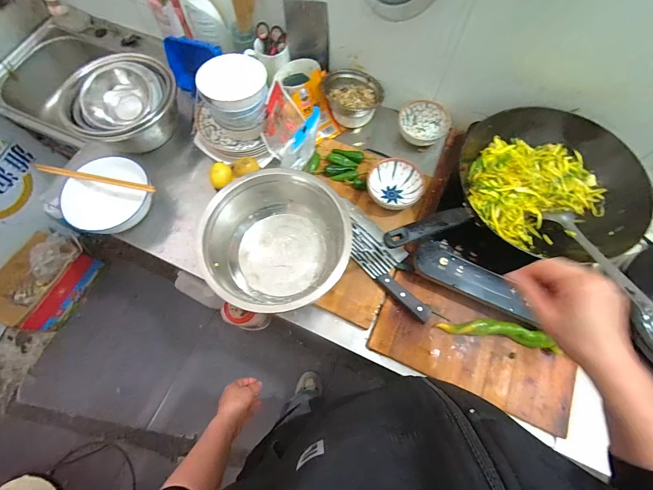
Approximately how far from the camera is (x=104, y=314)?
4.585 ft

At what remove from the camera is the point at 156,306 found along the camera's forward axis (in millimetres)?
1392

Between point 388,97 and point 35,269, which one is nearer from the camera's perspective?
point 388,97

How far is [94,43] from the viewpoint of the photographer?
38.35 inches

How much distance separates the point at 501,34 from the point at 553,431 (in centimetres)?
73.8

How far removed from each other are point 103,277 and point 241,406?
1.314 m

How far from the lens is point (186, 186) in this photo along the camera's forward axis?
72.3 cm

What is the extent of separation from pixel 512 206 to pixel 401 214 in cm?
21.3

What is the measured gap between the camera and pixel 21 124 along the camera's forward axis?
0.888 m

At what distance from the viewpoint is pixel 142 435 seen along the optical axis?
1226mm

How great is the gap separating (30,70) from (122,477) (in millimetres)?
1466

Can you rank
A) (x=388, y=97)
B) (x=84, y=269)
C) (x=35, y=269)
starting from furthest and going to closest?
(x=84, y=269) > (x=35, y=269) > (x=388, y=97)

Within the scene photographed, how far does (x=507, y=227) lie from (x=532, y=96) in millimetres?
299

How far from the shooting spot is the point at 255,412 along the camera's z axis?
1.215 metres

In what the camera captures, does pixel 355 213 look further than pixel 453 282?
Yes

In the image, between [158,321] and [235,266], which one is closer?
[235,266]

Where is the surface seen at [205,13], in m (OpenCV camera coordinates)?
(-0.290, -0.555, 0.729)

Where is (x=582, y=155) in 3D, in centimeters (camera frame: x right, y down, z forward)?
(50.7, -17.6, 60.4)

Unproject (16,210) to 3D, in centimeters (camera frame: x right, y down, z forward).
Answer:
(-121.8, -13.4, 119.0)

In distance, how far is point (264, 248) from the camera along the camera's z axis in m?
0.639

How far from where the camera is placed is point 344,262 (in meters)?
0.524

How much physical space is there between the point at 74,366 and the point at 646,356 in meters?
1.874

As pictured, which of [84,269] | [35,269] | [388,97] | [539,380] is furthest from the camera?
[84,269]
